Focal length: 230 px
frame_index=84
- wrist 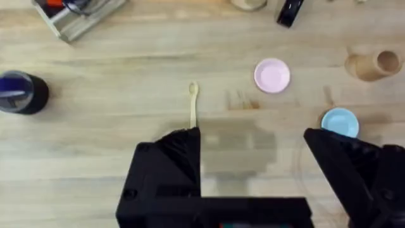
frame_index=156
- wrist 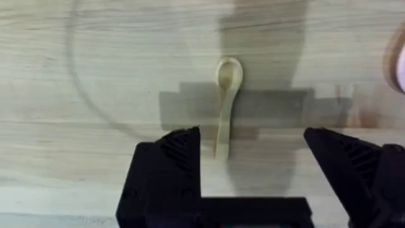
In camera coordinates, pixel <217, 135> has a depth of 24 cm.
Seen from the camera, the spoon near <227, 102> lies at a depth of 22 cm.
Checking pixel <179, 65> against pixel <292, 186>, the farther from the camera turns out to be pixel <292, 186>.
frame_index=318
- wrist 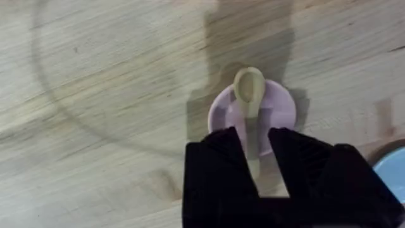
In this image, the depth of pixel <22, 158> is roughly 23 cm.
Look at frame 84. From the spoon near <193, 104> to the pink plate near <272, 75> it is 19 cm.
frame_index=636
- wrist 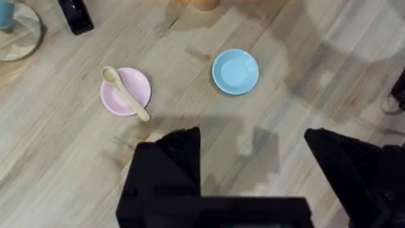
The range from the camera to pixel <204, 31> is 40 cm.
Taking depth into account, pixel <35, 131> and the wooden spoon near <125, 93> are 16 cm apart.
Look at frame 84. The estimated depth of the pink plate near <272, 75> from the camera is 52 cm.
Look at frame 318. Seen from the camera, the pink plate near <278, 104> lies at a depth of 21 cm.
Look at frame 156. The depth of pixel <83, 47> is 21 cm.
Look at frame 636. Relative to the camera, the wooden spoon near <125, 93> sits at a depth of 37 cm.
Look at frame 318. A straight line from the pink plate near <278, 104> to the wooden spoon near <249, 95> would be 3 cm long.
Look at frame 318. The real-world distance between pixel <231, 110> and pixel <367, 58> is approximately 13 cm.
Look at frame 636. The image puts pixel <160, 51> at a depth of 40 cm.
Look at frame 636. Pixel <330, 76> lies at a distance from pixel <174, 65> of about 28 cm.
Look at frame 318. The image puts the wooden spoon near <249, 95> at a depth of 19 cm.
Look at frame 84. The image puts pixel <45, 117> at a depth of 53 cm.
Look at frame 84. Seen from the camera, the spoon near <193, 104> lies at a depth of 53 cm.
